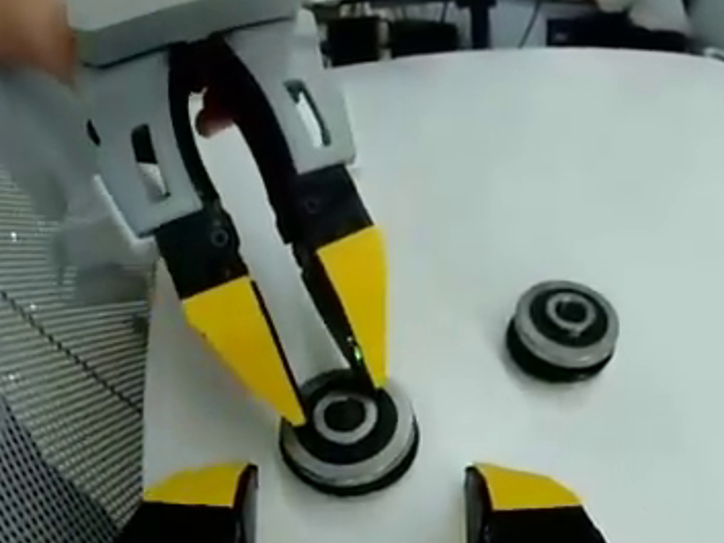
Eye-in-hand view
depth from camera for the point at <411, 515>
Around 0.118 meters.
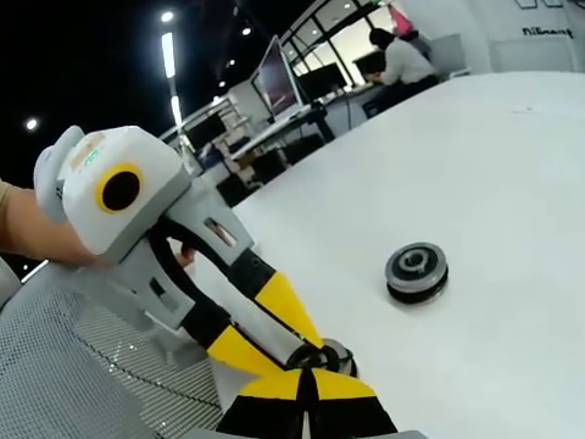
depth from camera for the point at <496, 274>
Around 0.123 meters.
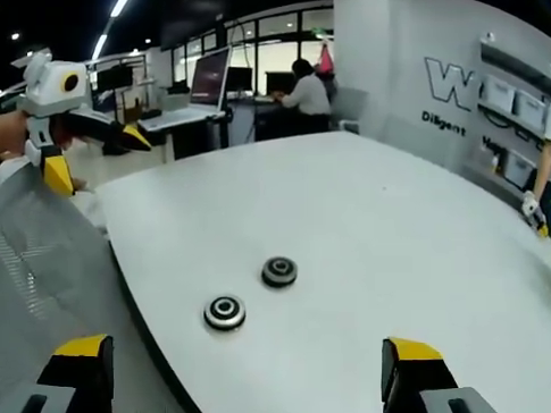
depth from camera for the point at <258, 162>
Around 0.661 meters.
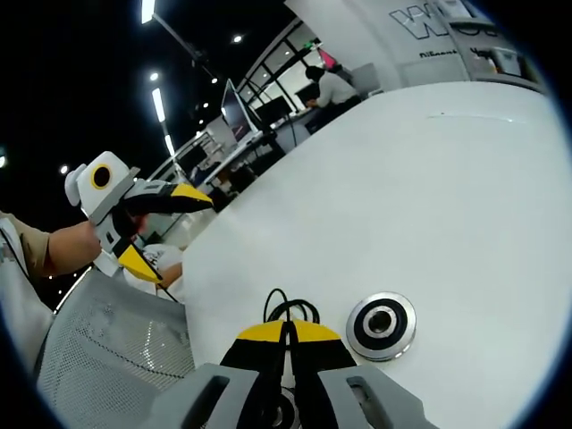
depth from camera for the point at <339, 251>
Around 0.173 meters.
